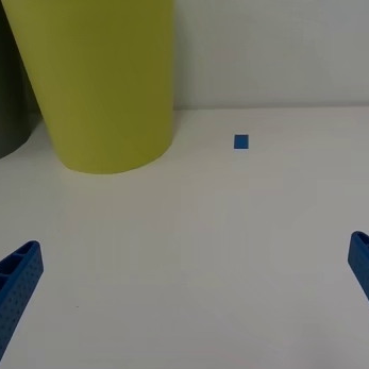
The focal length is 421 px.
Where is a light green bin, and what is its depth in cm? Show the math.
Location: (102, 69)
Edge pixels: (27, 71), (173, 61)
Span in the image = √((173 − 27)² + (71 − 61)²) = 146 px
True span ≈ 16.5 cm
Distance = focal length × true span ÷ span in the image = 421 × 16.5 ÷ 146 = 47.6 cm
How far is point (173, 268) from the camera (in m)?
0.368
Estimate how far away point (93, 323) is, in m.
0.321
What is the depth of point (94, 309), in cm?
33.2
